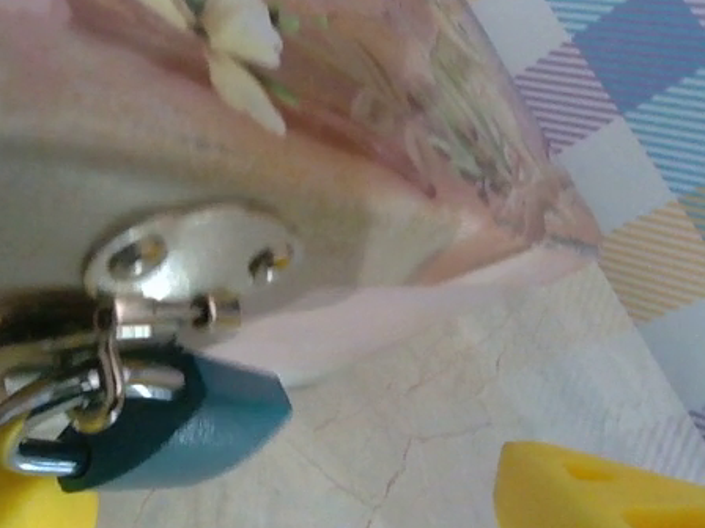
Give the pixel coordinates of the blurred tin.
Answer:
[32, 52]

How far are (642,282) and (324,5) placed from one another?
586 millimetres

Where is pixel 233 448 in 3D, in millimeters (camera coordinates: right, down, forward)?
(-14, 22, 75)

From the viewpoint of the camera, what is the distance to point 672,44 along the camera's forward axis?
56.0 cm

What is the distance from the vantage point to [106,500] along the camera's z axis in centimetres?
11.4

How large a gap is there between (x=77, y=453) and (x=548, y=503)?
5.7 cm

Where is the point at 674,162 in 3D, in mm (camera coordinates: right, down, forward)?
(284, -91, 573)

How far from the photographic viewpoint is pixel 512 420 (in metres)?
0.271

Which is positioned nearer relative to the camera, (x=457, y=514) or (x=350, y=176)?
(x=350, y=176)

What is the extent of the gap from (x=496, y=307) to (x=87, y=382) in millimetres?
276

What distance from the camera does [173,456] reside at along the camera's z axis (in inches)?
2.68

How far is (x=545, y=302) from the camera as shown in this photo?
38.6 cm

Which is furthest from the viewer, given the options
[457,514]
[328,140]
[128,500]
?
[457,514]

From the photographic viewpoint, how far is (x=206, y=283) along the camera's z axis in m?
0.064

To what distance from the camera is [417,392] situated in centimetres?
22.2

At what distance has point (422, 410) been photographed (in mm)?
218

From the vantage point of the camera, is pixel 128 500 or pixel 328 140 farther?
pixel 128 500
